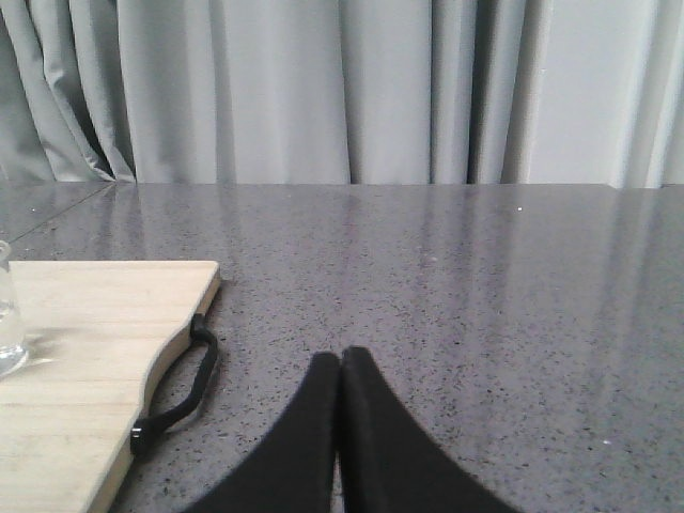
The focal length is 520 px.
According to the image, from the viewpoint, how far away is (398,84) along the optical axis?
0.68 meters

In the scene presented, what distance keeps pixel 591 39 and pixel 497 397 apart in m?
0.56

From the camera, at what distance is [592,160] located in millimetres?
713

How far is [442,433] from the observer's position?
0.25 meters

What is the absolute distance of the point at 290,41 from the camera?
0.65 meters

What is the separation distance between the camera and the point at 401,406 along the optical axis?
89 mm

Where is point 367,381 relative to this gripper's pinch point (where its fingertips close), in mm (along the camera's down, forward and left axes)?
(-6, -19, -3)

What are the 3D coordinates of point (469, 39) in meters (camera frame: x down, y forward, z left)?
(-0.258, 0.659, -0.154)

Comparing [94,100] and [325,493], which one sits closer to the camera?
[325,493]

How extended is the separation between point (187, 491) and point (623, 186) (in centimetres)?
68.4

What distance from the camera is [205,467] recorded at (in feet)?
0.75

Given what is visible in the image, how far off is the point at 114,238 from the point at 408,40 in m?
0.42

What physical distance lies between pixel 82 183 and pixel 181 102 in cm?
17.1

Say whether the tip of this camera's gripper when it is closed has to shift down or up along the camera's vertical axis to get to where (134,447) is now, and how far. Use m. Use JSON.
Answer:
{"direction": "down", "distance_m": 0.055}

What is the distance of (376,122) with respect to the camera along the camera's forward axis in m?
0.70

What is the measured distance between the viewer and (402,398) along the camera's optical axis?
274 millimetres

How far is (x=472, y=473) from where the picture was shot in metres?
0.23

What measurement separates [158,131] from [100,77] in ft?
0.30

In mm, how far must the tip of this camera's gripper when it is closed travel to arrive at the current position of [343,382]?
21

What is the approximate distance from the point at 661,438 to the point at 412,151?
0.51 metres

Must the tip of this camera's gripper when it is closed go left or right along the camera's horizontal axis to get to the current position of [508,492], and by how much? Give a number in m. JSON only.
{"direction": "right", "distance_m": 0.066}

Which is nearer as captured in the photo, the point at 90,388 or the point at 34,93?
the point at 90,388

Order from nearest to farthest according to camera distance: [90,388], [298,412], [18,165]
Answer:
[298,412], [90,388], [18,165]

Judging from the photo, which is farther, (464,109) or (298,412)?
(464,109)

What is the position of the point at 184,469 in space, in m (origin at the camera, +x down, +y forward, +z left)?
(0.097, 0.228, 0.070)

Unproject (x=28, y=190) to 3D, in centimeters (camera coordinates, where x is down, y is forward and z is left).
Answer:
(-6.9, 66.7, 40.2)

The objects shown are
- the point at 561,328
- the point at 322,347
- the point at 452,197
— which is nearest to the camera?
the point at 322,347
